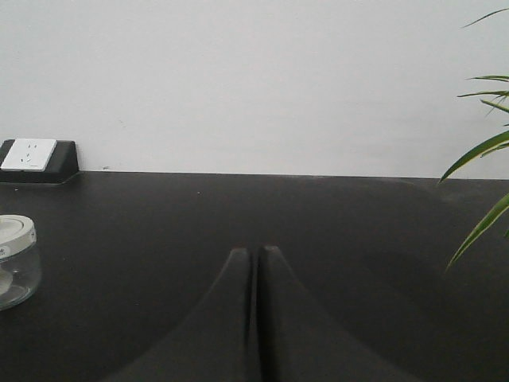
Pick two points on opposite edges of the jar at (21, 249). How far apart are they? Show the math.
True size ~ 9.2 cm
Edge pixels: (21, 216), (21, 302)
Size in pixels = 302 - 216 = 86 px
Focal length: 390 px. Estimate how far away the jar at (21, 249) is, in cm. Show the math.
Distance from the camera = focal length * true size / size in pixels = 390 * 9.2 / 86 = 41.7 cm
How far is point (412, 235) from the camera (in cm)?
60.4
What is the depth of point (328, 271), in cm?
49.5
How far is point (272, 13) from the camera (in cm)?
76.2
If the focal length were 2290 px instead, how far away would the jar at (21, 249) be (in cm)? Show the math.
Distance from the camera = focal length * true size / size in pixels = 2290 * 9.2 / 86 = 245.0 cm
